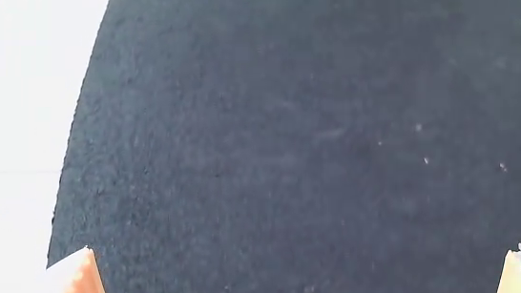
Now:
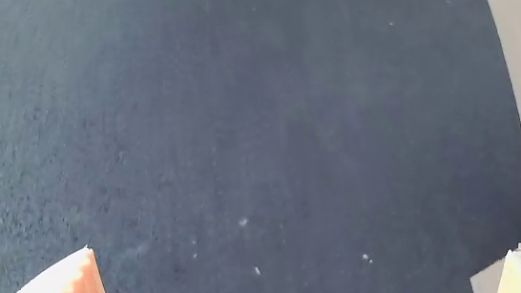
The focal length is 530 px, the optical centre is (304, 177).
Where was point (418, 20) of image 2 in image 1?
out of view
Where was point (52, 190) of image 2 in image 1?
[260, 82]
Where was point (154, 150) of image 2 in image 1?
[351, 68]
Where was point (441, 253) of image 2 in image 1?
out of view
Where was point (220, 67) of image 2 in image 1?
[402, 24]
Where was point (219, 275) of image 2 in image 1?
[398, 160]
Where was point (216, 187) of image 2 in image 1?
[398, 101]
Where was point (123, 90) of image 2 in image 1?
[325, 25]
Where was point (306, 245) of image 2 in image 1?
[462, 150]
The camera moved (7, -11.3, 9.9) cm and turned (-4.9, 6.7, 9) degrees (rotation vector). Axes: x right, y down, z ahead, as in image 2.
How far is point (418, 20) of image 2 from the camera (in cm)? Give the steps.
Match in image 1: out of view, so can't triangulate
Depth ≈ 39.3 cm
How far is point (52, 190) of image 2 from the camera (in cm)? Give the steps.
Match in image 1: (260, 82)
Lens distortion: too large to triangulate
Depth ≈ 31.9 cm
